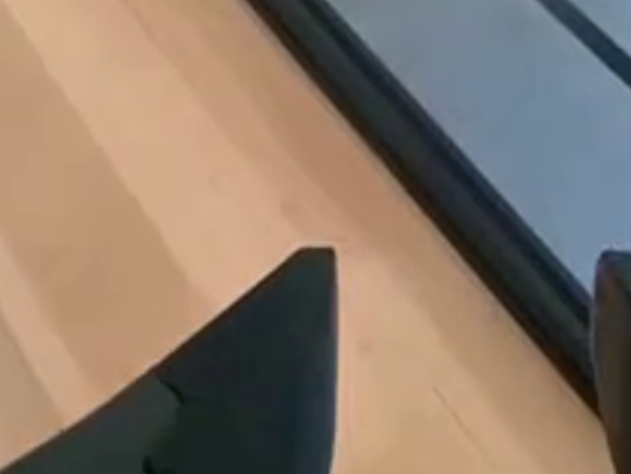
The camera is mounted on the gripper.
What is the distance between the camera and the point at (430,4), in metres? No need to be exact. 1.8 m
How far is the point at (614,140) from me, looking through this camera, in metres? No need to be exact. 1.7 m
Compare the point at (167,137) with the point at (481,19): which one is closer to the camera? the point at (167,137)
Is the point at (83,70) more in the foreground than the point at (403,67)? yes
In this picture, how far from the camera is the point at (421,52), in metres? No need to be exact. 1.7 m
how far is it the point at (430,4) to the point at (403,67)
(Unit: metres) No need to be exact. 0.2 m
